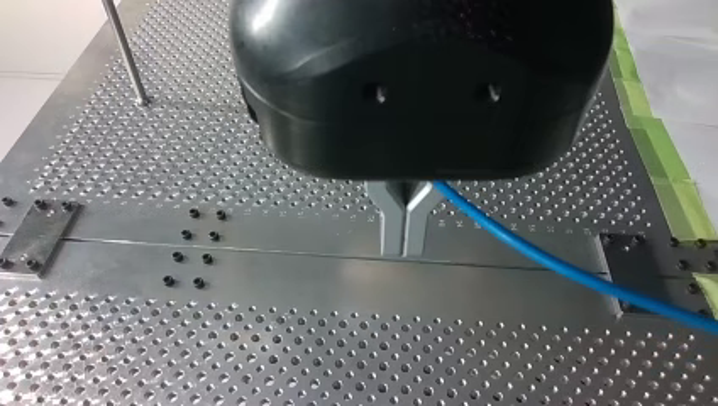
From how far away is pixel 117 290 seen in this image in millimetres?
511

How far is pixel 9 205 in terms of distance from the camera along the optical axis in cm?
57.8

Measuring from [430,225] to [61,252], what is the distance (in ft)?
1.287

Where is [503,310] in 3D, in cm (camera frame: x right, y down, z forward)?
(13.6, 9.0, 50.5)

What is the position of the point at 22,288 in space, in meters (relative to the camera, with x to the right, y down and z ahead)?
(-0.338, 0.069, 0.509)

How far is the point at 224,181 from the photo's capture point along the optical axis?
610 millimetres

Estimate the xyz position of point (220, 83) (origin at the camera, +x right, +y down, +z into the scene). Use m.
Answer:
(-0.205, -0.193, 0.736)

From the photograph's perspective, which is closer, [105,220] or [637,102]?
[105,220]

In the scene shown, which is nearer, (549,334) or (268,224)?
(549,334)

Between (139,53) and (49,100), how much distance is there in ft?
0.484

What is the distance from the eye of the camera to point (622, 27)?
2.815 feet

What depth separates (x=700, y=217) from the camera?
0.589m

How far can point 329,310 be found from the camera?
0.501 m

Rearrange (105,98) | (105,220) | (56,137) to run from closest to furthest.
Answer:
(105,220) < (56,137) < (105,98)

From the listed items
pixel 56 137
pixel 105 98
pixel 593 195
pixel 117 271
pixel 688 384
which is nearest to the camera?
pixel 688 384

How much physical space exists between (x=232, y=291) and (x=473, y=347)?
23.9 cm

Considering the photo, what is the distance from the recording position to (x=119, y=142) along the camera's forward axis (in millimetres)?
650

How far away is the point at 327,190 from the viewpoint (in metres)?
0.605

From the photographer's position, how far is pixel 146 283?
51.6 cm

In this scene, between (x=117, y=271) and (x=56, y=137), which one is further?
(x=56, y=137)

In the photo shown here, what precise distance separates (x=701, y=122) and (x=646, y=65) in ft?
0.457

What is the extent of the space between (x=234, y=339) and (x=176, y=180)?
0.227 meters

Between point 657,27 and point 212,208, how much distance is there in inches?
31.08
